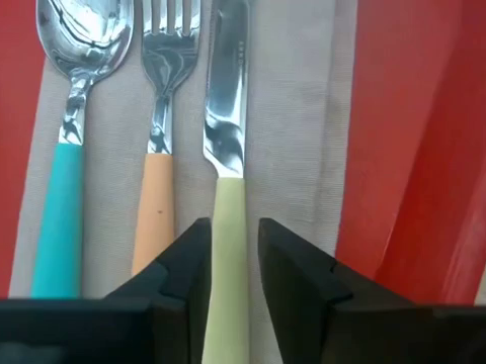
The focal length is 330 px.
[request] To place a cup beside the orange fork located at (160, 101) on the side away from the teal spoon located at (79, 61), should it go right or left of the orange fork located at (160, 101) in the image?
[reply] right
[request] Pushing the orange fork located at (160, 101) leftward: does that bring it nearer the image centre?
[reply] no
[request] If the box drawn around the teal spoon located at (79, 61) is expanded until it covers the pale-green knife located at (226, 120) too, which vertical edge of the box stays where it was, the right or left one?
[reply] left
